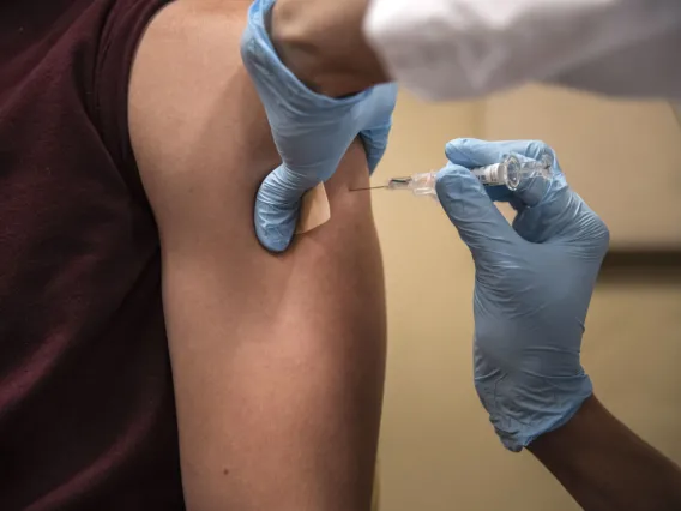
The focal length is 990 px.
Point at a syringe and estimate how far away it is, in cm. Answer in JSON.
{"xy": [486, 175], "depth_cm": 58.6}
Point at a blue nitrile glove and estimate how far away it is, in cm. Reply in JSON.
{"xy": [525, 288], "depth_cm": 57.1}
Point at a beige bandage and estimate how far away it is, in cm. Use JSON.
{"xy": [313, 209], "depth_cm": 59.6}
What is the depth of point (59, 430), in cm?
56.1
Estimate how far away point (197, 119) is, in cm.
57.1
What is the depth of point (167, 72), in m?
0.573
